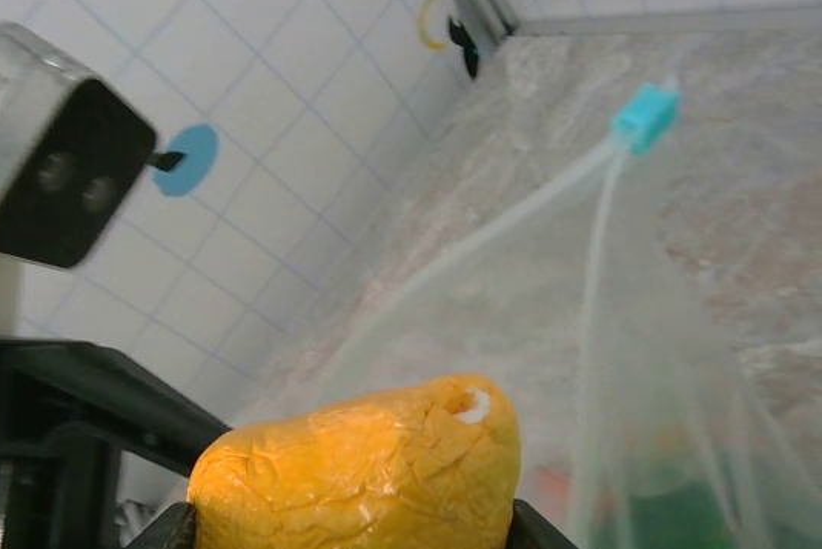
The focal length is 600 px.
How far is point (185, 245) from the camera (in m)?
0.644
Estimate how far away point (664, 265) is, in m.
0.428
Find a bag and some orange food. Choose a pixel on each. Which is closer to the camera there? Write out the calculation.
Bag: pixel (656, 455), depth ≈ 30.2 cm
Orange food: pixel (355, 517), depth ≈ 7.8 cm
Comparison: 7.8 < 30.2
Answer: orange food
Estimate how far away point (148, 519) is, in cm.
69.3
